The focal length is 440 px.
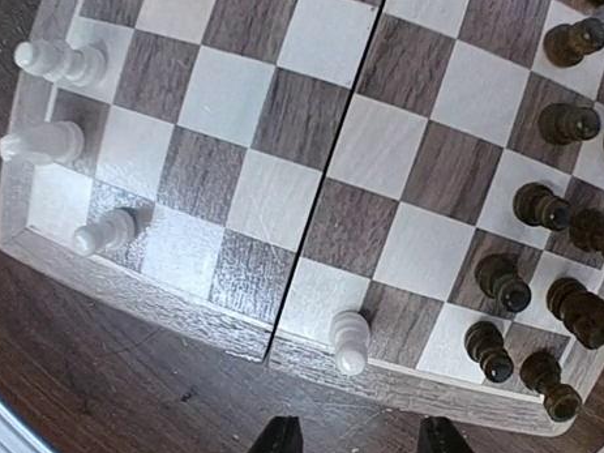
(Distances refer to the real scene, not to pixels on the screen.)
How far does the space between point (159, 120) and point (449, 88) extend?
10.6cm

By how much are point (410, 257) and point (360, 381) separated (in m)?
0.055

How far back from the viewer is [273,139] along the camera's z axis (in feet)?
0.505

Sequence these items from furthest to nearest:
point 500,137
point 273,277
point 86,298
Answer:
point 86,298 → point 273,277 → point 500,137

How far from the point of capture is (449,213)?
15.2cm

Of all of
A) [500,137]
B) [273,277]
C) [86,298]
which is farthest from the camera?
[86,298]

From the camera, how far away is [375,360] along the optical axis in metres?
0.167

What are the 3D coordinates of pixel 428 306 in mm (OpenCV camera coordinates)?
(47, 30, 160)

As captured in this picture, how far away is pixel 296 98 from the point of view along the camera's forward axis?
150mm

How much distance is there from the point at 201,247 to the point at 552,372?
14.5 cm

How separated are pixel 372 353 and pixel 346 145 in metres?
0.080

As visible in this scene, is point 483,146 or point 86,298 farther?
point 86,298

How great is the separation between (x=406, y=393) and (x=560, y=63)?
142mm

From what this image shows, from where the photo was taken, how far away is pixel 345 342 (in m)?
0.153

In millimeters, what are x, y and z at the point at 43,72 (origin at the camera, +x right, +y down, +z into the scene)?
(-89, -50, 127)

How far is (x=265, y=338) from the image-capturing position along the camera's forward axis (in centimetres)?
17.1

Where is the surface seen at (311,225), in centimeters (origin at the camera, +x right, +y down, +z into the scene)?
(0.3, 0.0, 15.9)

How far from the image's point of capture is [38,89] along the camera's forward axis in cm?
16.3

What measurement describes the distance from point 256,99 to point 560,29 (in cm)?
11.2

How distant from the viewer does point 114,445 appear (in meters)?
0.229

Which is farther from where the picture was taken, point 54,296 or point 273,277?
point 54,296

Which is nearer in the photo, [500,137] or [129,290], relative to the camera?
[500,137]

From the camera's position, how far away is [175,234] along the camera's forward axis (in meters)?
0.166
